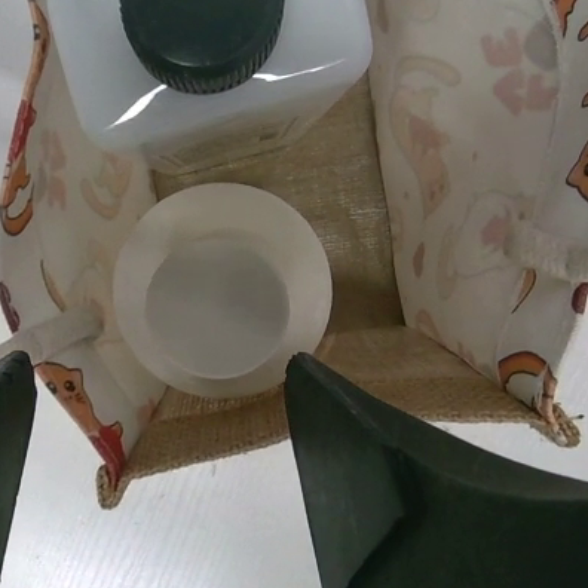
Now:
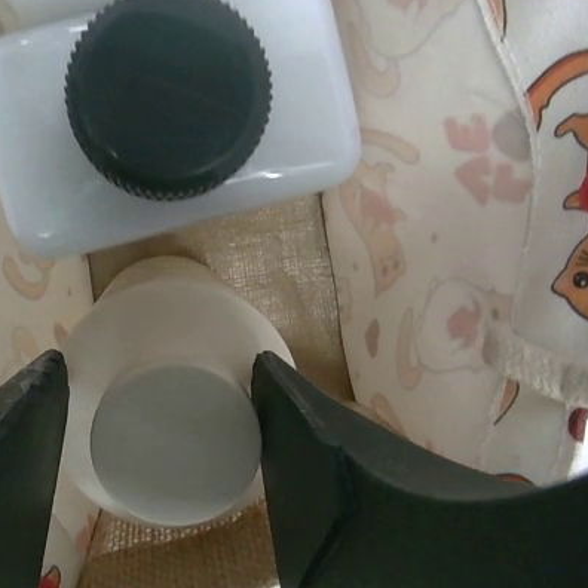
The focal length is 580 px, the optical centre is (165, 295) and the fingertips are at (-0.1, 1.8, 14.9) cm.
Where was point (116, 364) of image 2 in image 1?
[169, 250]
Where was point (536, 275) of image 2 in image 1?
[555, 172]
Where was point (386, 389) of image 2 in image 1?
[428, 304]
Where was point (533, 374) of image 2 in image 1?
[543, 258]
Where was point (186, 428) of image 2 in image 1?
[221, 294]
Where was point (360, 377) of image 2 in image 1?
[407, 300]
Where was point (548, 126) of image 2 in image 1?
[573, 32]
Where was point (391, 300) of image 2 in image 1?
[436, 221]
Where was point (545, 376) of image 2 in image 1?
[553, 258]
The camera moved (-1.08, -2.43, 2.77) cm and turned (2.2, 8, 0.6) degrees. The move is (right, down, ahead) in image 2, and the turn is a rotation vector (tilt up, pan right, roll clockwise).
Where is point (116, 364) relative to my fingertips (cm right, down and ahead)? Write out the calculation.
Match in image 1: (169, 250)
Lens distortion: small
With the camera's turn undone = (169, 250) rotated by (-2.2, -8, -0.6) degrees = (87, 272)
Disparity in y = 272 - 364 = -92 px
Pixels from centre = 272 - 295 = -23 px
Depth = (focal length * move down - pixels from centre * move ahead) / disparity = (580 * (-2.43) - (-23) * 2.77) / (-92) = (-1409.4 - (-63.71)) / (-92) = -1345.69 / (-92) = 14.6 cm
Right of the camera = (x - centre x) * depth / focal length = (116 - 165) * 14.6 / 580 = -1.2 cm
Down from the camera = (y - centre y) * depth / focal length = (364 - 295) * 14.6 / 580 = 1.7 cm
Offset = (right, down, depth) - fingertips = (-1.2, 1.7, 14.6) - (-0.1, 1.8, 14.9) = (-1.1, -0.1, -0.3) cm
Would closing now pinch that exact spot? yes
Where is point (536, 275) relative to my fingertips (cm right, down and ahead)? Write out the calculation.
Match in image 1: (555, 172)
Lens distortion: small
With the camera's turn undone = (555, 172) rotated by (-2.2, -8, -0.6) degrees = (444, 200)
Disparity in x = 444 - 536 = -92 px
Pixels from centre = 444 - 165 = 279 px
Depth = (focal length * move right - pixels from centre * move ahead) / disparity = (580 * (-1.08) - 279 * 2.77) / (-92) = (-626.4 - 772.83) / (-92) = -1399.23 / (-92) = 15.2 cm
Right of the camera = (x - centre x) * depth / focal length = (536 - 165) * 15.2 / 580 = 9.7 cm
Down from the camera = (y - centre y) * depth / focal length = (275 - 295) * 15.2 / 580 = -0.5 cm
Offset = (right, down, depth) - fingertips = (9.7, -0.5, 15.2) - (-0.1, 1.8, 14.9) = (9.8, -2.3, 0.3) cm
Would closing now pinch that exact spot? no
